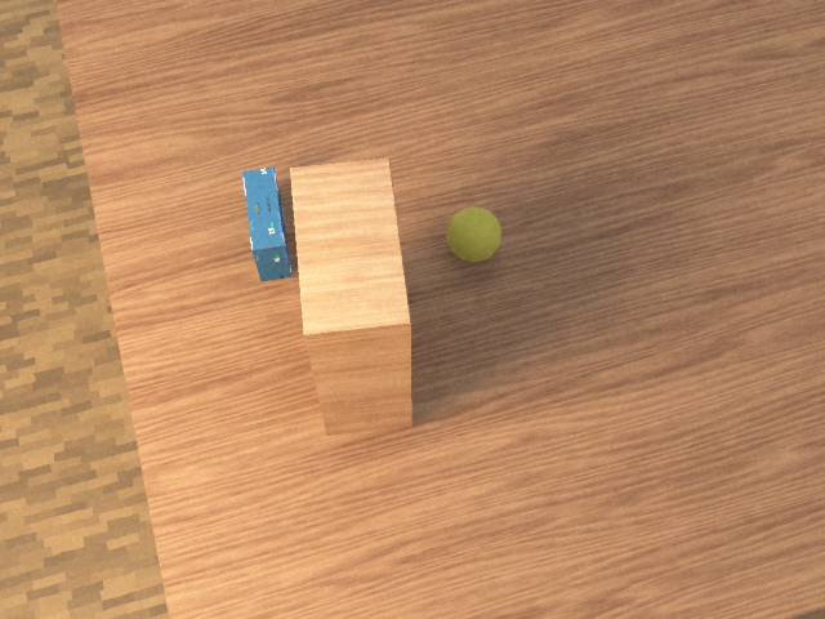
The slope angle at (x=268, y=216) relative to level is 0 degrees.
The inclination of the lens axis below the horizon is 65 degrees.
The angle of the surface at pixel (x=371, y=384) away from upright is 0 degrees.
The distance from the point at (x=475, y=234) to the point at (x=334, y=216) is 10 in.
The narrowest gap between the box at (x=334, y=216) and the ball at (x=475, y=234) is 3 in.
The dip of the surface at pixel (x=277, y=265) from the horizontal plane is 90 degrees.
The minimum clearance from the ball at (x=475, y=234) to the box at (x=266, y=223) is 6 in.
